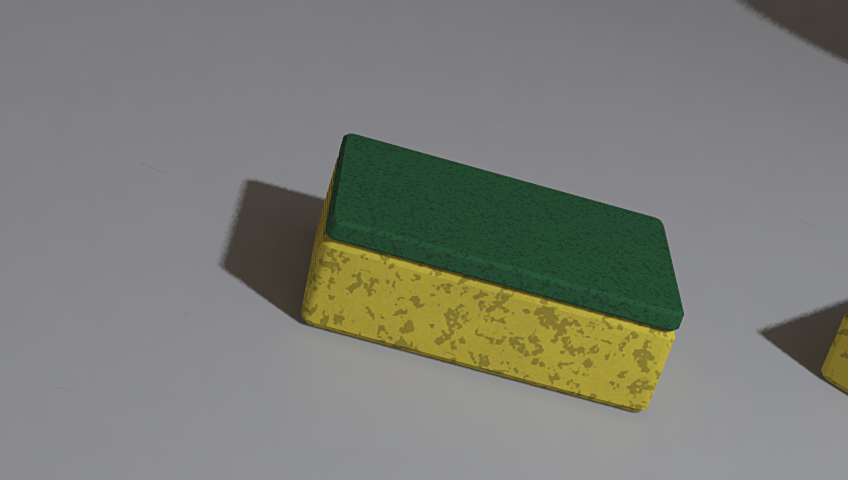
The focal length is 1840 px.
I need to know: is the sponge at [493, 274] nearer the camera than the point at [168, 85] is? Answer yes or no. yes
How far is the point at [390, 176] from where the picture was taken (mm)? 506
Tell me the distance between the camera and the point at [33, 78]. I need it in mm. 579
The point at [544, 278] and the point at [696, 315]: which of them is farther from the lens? point at [696, 315]
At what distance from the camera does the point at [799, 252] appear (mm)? 633
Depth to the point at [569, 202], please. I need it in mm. 526
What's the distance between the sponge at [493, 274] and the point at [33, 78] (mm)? 185
